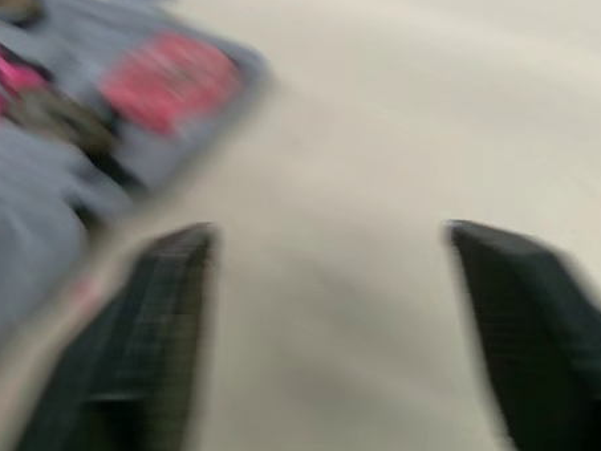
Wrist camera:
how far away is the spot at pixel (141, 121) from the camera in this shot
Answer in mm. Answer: 228 millimetres
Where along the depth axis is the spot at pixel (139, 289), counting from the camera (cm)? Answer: 7.0 centimetres
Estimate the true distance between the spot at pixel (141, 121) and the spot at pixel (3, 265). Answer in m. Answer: 0.087 metres
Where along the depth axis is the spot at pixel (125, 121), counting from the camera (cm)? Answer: 23.2 centimetres
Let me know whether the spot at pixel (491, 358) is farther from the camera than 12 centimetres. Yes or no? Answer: no
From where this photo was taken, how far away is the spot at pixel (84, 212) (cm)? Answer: 19.1 centimetres
